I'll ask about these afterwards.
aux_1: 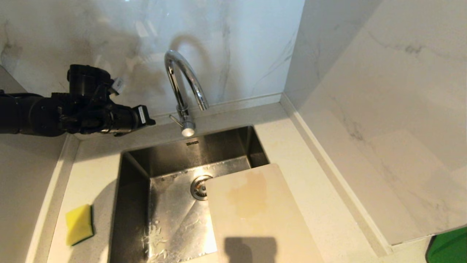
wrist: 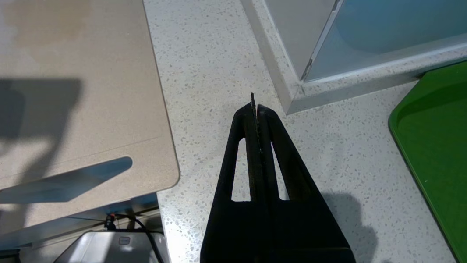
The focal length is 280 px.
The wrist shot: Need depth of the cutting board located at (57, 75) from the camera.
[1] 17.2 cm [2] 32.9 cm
[2]
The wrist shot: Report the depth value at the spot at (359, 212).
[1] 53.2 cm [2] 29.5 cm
[2]
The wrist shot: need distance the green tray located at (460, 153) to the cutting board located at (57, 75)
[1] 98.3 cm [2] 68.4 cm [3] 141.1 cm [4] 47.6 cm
[4]
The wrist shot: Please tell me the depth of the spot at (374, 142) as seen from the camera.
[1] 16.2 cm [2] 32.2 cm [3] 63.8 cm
[2]
